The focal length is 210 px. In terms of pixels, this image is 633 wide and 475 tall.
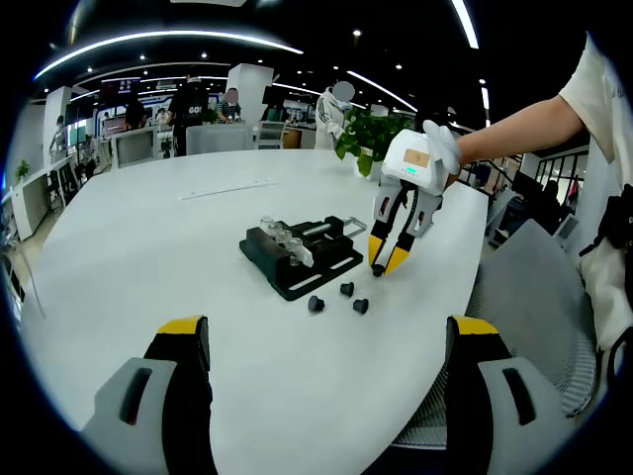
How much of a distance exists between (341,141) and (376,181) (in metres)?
0.22

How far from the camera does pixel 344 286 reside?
25.8cm

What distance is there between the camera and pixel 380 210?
0.909ft

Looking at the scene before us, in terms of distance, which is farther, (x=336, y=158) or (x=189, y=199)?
(x=336, y=158)

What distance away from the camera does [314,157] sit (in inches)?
43.86

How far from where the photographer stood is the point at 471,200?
997 millimetres

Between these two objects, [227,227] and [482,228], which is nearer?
[227,227]

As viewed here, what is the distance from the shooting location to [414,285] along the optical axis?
0.966ft

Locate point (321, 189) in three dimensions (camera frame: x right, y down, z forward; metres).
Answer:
(-0.005, -0.121, 0.629)

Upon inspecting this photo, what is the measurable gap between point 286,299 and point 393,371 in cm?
14.7

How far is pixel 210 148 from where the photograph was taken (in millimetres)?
1026

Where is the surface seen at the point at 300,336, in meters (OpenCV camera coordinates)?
(-0.024, 0.111, 0.195)

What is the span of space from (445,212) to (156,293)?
2.668 feet

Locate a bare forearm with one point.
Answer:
(513, 123)

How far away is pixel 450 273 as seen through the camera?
334 mm

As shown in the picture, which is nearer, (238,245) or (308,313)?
(308,313)

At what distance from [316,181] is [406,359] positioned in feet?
2.00

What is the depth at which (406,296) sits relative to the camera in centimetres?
27.1
